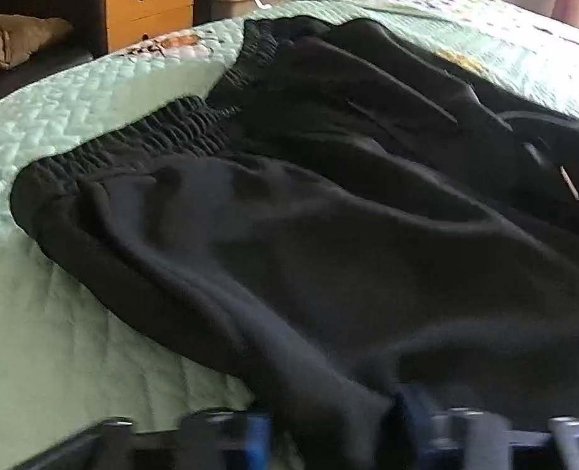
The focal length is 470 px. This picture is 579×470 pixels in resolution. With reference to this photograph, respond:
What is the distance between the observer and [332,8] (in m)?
0.704

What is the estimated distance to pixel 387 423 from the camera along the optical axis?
0.128m

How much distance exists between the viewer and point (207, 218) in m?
0.199

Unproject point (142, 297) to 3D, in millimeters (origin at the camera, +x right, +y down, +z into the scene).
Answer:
(-53, 21, 163)

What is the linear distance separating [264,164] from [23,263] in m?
0.132

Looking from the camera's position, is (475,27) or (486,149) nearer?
(486,149)

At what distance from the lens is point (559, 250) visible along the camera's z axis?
0.228m

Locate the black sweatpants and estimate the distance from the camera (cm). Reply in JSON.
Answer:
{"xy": [400, 250], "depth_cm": 19.8}

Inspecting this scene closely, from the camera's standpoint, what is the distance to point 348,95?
319mm

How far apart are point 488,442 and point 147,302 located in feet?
0.404

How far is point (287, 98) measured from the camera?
1.040 ft

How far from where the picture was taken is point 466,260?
0.195m

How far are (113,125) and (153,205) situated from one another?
0.529 ft

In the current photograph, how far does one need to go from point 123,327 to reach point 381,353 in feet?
0.339

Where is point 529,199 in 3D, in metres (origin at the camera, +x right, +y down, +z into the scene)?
(0.142, -0.023, 0.253)

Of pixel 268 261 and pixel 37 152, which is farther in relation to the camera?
pixel 37 152

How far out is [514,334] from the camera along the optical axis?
0.558ft

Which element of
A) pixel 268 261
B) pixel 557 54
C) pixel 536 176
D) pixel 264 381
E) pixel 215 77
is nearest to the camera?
pixel 264 381
